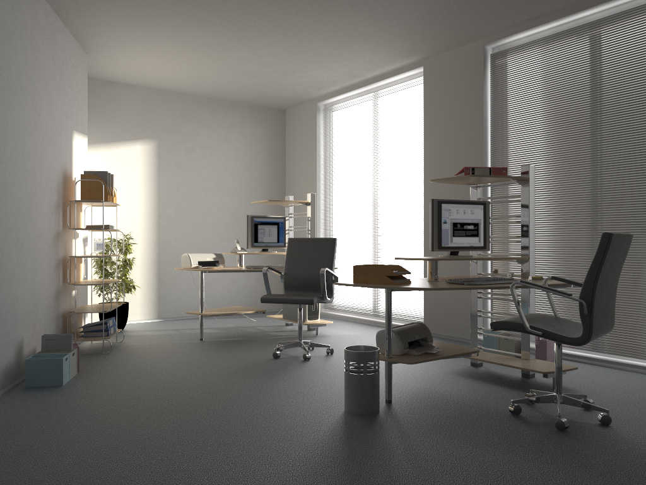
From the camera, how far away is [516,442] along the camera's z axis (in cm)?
278

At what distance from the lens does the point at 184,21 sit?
16.5 ft

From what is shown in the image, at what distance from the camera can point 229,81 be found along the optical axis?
6890 mm

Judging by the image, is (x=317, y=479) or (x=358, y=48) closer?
(x=317, y=479)

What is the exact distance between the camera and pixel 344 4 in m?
4.68

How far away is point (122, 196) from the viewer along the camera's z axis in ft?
22.8

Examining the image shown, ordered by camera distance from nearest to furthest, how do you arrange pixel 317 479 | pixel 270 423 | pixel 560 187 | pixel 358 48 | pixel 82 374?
pixel 317 479, pixel 270 423, pixel 82 374, pixel 560 187, pixel 358 48

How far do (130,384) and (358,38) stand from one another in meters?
3.76

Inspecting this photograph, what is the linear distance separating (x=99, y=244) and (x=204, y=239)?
7.65 feet

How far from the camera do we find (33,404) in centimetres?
345

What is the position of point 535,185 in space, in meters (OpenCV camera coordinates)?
(1.94, -0.51, 5.09)

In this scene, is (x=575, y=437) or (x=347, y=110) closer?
(x=575, y=437)

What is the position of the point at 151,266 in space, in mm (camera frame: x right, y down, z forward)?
(-2195, 303, 7169)

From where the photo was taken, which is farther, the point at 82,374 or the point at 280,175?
the point at 280,175

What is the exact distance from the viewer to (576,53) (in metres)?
4.77

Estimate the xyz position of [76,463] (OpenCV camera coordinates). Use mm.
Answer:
(-1115, 996, 2527)

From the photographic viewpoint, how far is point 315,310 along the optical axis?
20.0 ft

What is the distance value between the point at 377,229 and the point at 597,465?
4.50 m

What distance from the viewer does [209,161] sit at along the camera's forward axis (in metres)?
7.64

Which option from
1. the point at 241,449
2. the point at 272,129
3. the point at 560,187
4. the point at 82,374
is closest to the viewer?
the point at 241,449

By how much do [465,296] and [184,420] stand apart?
3.38 m

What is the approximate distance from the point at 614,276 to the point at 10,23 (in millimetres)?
4213

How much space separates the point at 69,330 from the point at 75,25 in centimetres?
282
